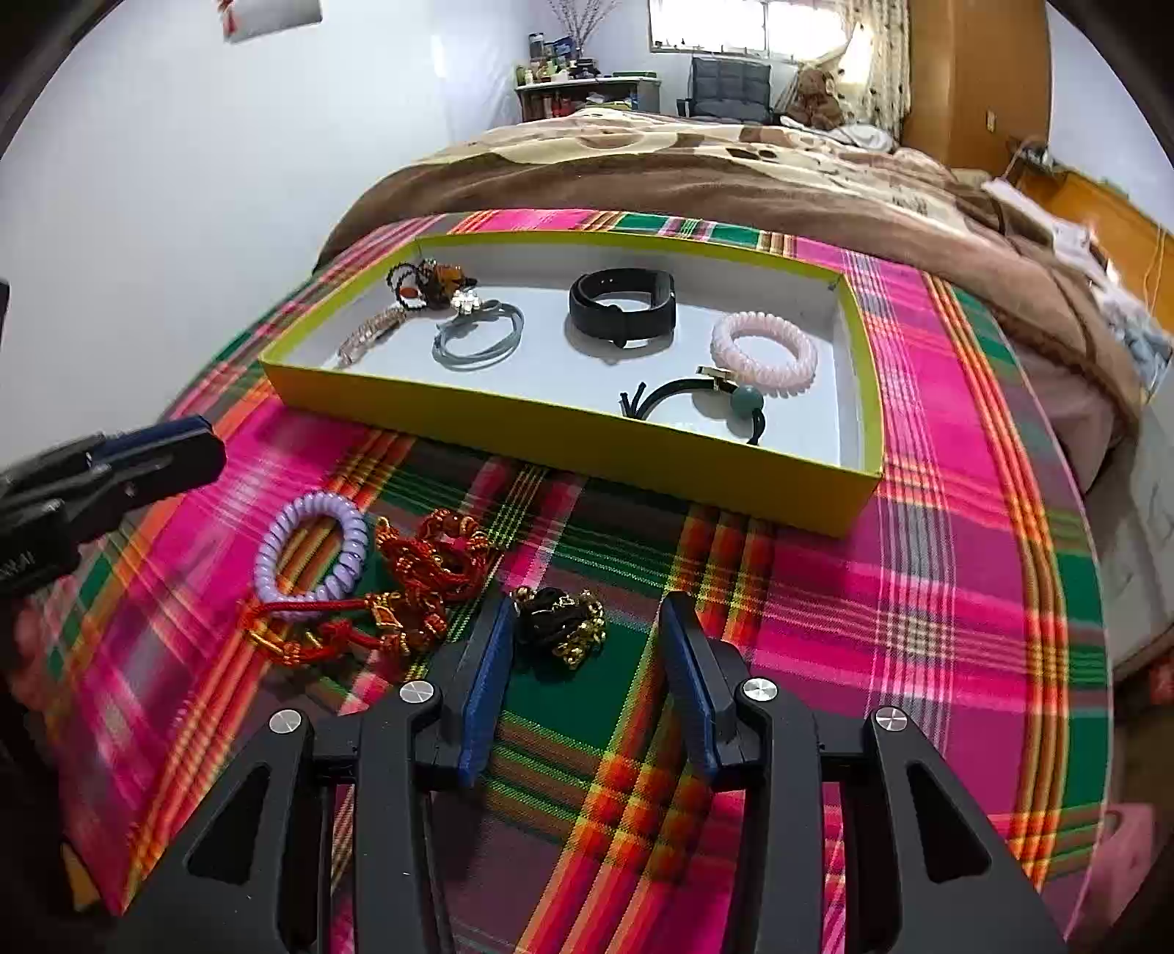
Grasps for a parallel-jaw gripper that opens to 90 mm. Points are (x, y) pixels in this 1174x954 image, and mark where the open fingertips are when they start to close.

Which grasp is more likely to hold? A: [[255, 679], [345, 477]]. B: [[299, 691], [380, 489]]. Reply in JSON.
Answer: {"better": "A", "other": "slips"}

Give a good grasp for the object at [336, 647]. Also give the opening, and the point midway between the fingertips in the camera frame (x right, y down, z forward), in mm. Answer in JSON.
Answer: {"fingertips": [[275, 685], [367, 487]], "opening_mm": 84, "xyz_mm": [-93, 31, 138]}

